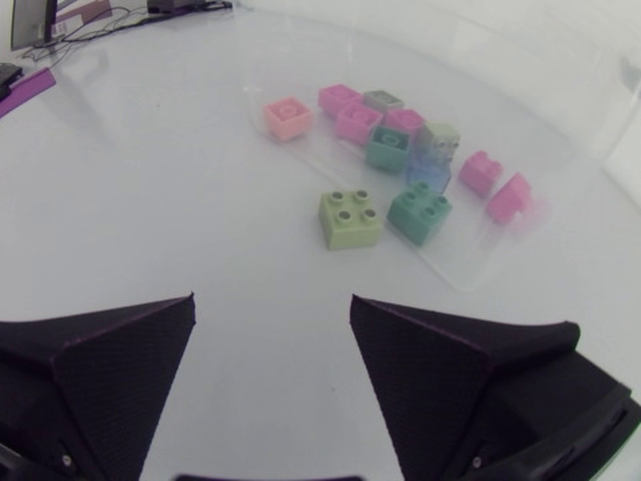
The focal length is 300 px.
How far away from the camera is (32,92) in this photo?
321 millimetres

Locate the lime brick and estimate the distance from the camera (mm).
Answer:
(351, 217), 173 mm

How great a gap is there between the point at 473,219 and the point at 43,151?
0.43 m

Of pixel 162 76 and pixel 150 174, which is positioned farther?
pixel 162 76

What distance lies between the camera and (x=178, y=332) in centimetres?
8.7

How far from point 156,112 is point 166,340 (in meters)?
0.28

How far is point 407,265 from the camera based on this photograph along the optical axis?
18.6 cm

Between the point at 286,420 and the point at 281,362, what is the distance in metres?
0.03

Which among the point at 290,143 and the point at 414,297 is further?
the point at 290,143

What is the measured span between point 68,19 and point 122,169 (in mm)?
2101

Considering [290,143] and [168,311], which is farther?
[290,143]

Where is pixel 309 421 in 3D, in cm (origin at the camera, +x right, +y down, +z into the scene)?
(-0.2, 8.5, 12.5)

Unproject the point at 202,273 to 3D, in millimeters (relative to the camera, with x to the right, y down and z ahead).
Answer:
(-67, 19, 165)

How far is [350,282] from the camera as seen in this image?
0.17 metres

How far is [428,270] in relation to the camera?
0.18m

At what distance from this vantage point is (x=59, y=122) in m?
0.26

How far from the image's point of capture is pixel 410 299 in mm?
171

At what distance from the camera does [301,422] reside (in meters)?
0.12
